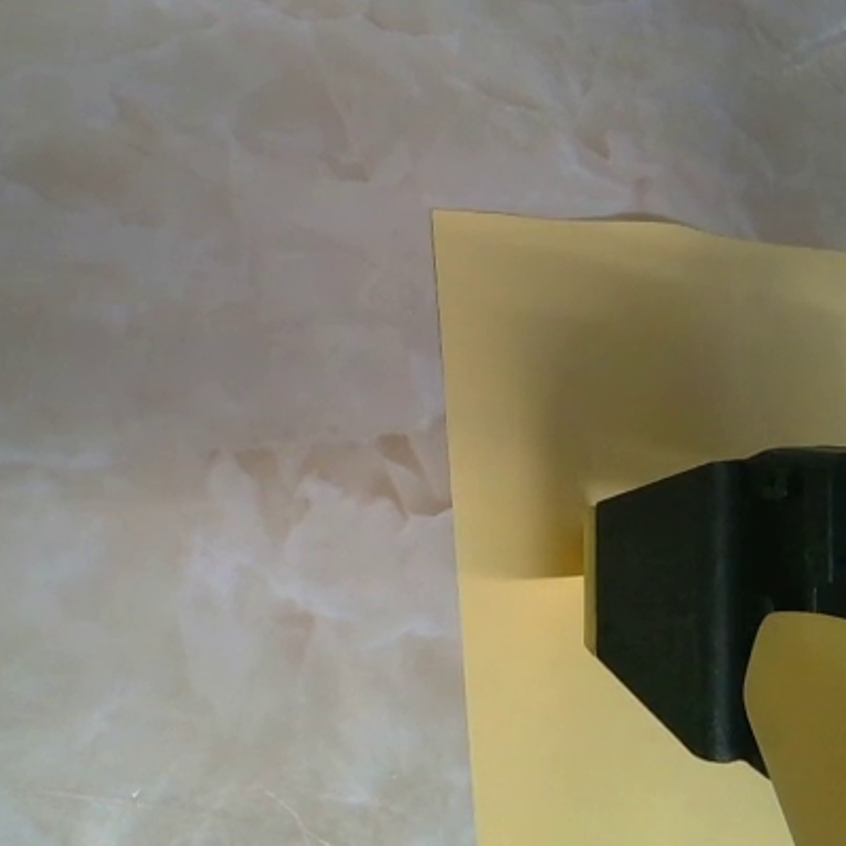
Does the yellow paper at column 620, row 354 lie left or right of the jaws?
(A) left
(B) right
B
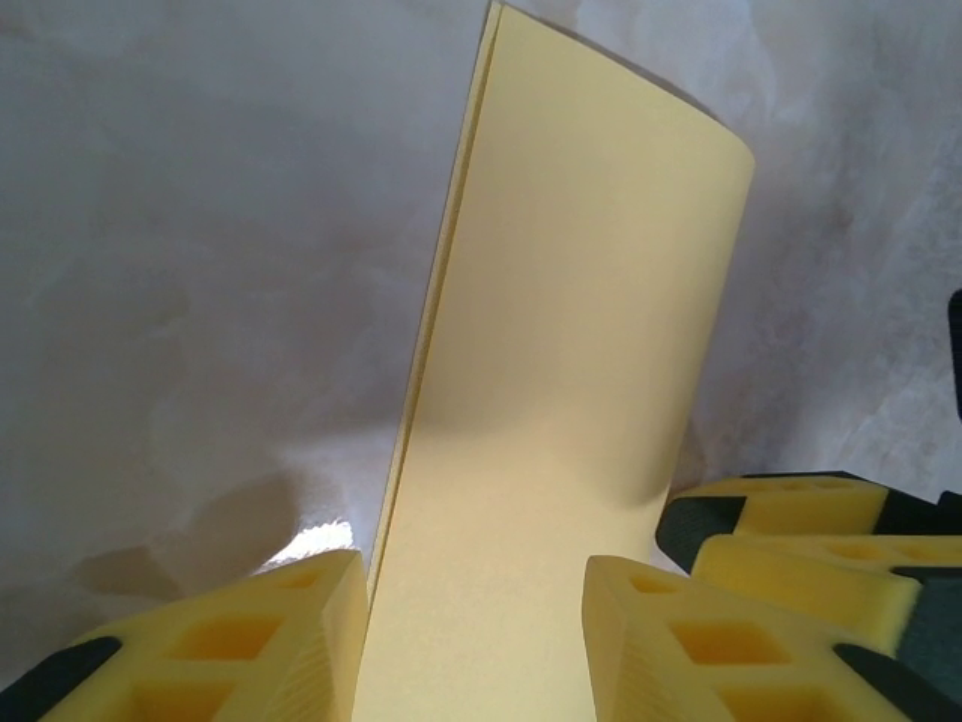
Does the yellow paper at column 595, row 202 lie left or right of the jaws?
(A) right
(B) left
A
